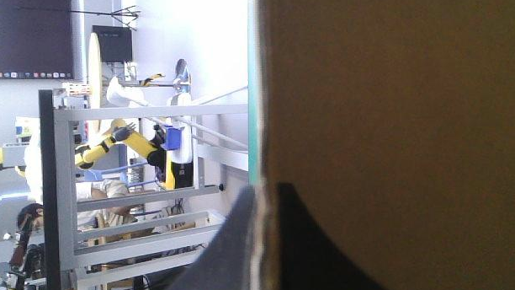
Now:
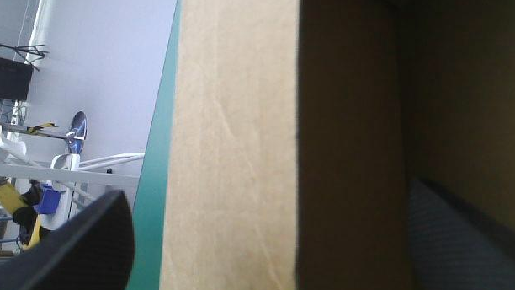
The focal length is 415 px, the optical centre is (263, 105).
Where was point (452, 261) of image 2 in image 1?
on the gripper
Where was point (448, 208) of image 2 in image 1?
on the gripper
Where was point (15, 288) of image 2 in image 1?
on the gripper
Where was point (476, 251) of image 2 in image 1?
on the gripper
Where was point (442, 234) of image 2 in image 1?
on the gripper
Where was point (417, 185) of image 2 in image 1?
on the gripper
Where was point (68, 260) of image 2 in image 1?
on the gripper
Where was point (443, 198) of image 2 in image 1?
on the gripper
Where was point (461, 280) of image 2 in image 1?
on the gripper
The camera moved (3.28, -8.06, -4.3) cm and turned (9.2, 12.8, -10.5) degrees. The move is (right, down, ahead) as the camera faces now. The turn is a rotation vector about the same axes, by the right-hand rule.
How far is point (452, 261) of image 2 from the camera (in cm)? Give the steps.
Match in image 1: it moves with the camera, so can't triangulate
Depth ≈ 9.4 cm
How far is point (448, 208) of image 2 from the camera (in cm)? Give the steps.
Match in image 1: it moves with the camera, so can't triangulate
Depth ≈ 9.7 cm
